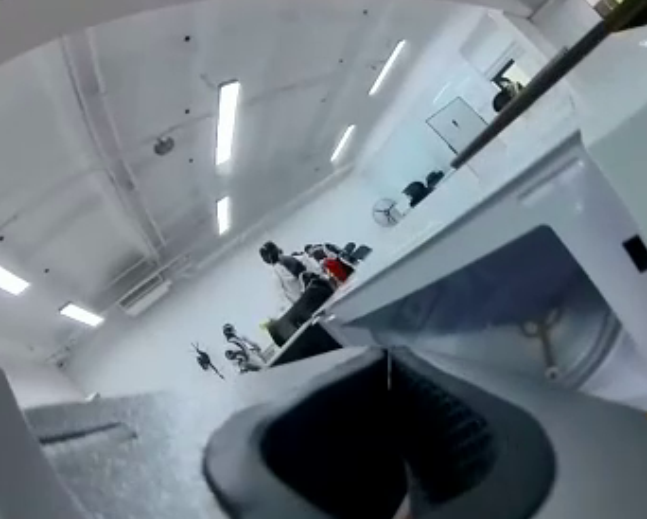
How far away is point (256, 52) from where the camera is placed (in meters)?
2.75

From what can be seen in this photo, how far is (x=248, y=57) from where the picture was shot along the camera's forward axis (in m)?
2.76

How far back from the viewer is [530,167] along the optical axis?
0.362 feet

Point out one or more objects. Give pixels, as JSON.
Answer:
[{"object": "bare roller hub", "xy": [549, 336]}]

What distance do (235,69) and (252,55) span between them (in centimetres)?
24.6

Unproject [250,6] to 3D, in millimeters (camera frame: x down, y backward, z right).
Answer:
(-2438, -2210, -869)

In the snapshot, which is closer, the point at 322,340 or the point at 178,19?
the point at 322,340

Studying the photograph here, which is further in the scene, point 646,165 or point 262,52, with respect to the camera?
point 262,52

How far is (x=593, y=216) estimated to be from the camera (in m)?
0.10

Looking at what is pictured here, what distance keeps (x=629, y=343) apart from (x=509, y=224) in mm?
186

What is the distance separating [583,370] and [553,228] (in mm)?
189

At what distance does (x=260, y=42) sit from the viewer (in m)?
2.65

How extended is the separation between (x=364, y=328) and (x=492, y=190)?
278 mm

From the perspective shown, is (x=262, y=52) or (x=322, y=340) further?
(x=262, y=52)

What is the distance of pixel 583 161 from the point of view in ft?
0.29

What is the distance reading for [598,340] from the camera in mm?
200

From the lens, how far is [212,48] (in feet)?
7.97

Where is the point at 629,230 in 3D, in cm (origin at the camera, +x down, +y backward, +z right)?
(-0.8, -9.1, 14.9)
